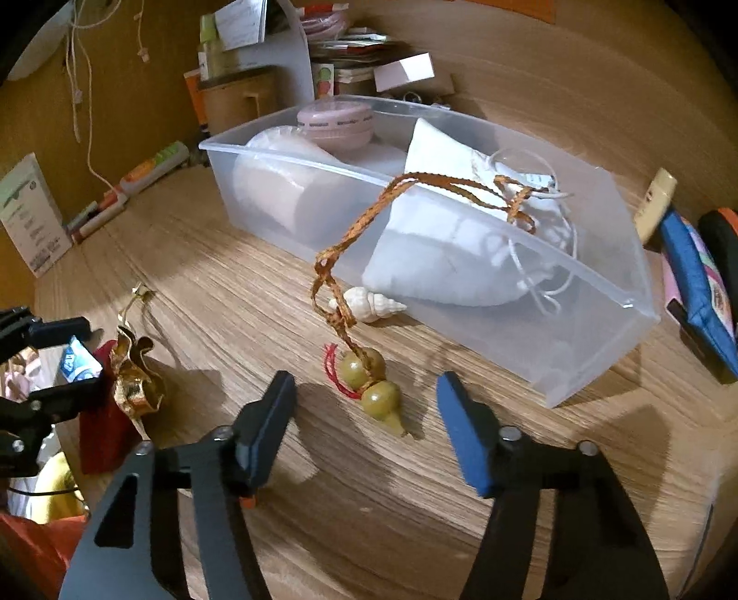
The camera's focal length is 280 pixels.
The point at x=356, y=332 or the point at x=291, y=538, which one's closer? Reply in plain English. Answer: In the depth comparison of the point at x=291, y=538 and the point at x=356, y=332, the closer one is the point at x=291, y=538.
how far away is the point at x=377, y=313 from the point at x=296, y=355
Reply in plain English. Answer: Going straight from the point at x=296, y=355 to the point at x=377, y=313 covers 45 mm.
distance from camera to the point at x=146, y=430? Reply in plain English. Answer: Looking through the camera, the point at x=146, y=430 is about 103 mm away.
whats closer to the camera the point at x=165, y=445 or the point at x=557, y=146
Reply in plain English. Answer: When the point at x=165, y=445 and the point at x=557, y=146 are compared by distance to the camera, the closer is the point at x=165, y=445.
